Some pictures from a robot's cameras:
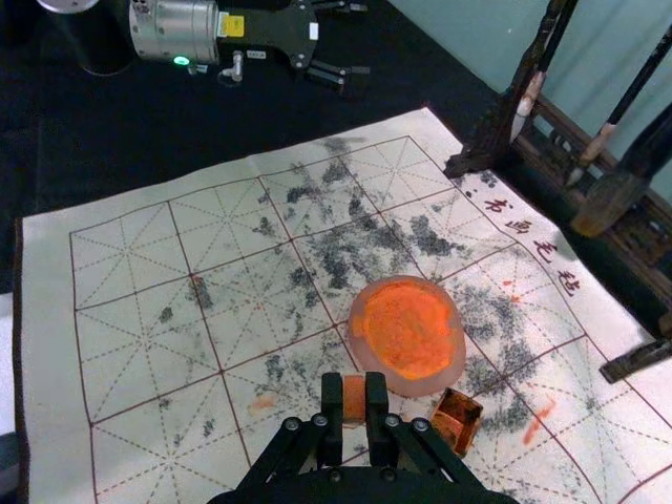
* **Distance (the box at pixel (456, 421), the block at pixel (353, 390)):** 15.5 cm
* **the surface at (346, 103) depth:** 53.7 cm
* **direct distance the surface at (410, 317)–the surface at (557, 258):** 16.4 cm
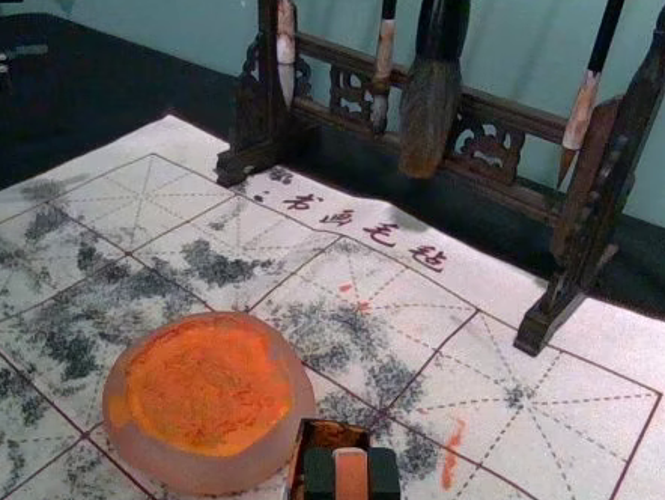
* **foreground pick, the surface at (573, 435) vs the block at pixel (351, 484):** The block at pixel (351, 484)
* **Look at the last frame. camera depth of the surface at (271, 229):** 39.0 cm
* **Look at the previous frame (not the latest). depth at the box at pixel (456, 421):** 27.3 cm
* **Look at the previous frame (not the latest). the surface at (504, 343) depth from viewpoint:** 33.1 cm
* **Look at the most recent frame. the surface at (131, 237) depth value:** 38.0 cm
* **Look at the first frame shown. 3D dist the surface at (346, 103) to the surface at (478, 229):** 24.9 cm
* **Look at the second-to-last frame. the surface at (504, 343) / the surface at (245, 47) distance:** 34.8 cm
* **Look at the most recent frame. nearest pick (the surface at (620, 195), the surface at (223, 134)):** The surface at (620, 195)
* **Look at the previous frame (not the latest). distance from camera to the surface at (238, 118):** 51.2 cm
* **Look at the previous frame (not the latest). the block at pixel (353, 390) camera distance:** 15.1 cm
